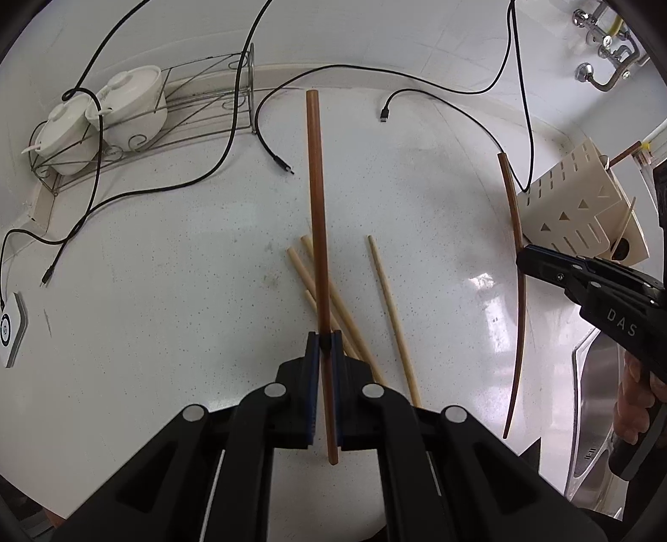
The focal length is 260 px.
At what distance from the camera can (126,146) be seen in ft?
0.661

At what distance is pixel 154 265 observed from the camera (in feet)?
0.668

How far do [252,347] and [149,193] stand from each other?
198 mm

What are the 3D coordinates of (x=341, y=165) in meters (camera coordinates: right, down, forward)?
(0.009, -0.116, 0.273)

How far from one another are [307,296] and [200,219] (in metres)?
0.128

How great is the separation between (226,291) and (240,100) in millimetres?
253

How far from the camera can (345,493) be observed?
17.4cm

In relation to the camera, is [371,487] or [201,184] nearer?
[371,487]

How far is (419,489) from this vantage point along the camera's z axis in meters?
0.040

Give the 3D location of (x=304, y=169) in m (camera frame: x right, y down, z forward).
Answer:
(-0.030, -0.108, 0.263)

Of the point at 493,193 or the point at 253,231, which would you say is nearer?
the point at 253,231

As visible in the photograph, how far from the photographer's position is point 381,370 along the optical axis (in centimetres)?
21.6

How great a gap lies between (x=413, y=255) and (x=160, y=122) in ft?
1.062

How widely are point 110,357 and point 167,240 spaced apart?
5.07 inches

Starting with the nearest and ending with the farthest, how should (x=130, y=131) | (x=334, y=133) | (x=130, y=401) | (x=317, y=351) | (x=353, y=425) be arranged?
(x=353, y=425), (x=317, y=351), (x=130, y=401), (x=130, y=131), (x=334, y=133)

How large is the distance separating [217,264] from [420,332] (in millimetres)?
197

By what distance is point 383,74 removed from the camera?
31.0 cm

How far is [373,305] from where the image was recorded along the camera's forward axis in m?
0.232

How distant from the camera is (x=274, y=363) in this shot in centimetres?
20.2

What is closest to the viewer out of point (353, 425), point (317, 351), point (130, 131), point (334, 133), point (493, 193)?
point (353, 425)

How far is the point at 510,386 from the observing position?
0.769 feet

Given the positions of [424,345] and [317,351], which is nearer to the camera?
[317,351]

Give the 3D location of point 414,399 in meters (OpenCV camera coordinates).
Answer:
(0.075, 0.117, 0.210)
